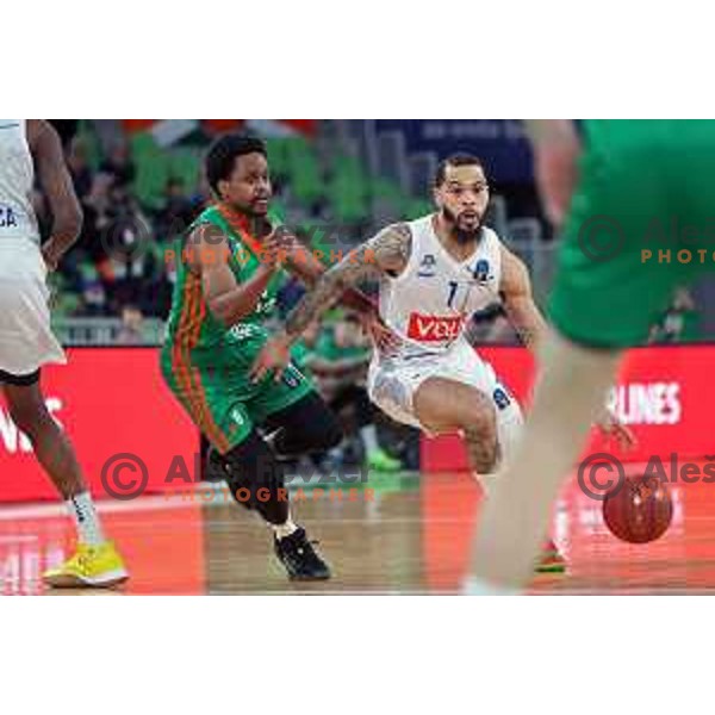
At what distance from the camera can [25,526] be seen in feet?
38.9

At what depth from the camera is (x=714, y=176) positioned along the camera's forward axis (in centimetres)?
368

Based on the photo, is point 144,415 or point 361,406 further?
point 361,406

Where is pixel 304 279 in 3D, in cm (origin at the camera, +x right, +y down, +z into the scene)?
(-22, -32, 794)

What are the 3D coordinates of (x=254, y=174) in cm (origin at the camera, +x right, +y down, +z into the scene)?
(-44, -78, 823)

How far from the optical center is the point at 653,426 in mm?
16969

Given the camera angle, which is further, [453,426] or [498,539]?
[453,426]

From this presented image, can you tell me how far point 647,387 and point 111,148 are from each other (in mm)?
6134

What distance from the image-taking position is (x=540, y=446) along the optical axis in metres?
3.72

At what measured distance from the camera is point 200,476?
14.9 meters

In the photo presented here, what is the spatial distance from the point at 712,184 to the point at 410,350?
5019 mm

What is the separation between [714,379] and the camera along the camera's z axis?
17203 mm

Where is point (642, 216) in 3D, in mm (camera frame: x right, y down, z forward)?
(548, -271, 3707)

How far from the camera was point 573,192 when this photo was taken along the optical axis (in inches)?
150

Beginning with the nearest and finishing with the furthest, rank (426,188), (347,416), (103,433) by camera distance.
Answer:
(103,433) < (347,416) < (426,188)

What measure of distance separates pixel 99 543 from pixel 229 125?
40.5ft

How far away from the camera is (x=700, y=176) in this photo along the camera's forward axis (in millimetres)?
3688

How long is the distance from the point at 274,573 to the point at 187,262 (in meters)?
1.50

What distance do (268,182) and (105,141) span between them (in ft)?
38.3

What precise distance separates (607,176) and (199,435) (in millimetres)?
10821

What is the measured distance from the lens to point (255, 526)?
11.8 meters

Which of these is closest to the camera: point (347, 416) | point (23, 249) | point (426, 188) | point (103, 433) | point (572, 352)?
point (572, 352)

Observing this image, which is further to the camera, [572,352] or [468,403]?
[468,403]
